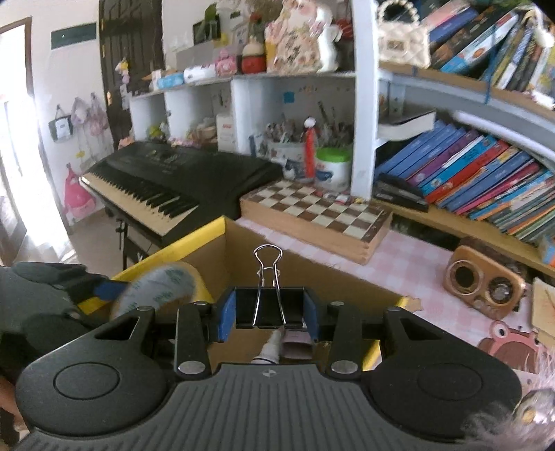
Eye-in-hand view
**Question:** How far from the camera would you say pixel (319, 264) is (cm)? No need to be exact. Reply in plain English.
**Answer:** The camera depth at pixel (319, 264) is 25cm.

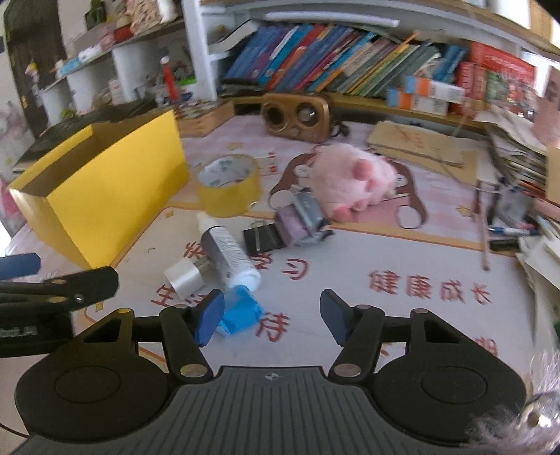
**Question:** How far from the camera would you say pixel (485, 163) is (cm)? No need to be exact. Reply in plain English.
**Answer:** The camera depth at pixel (485, 163) is 35cm.

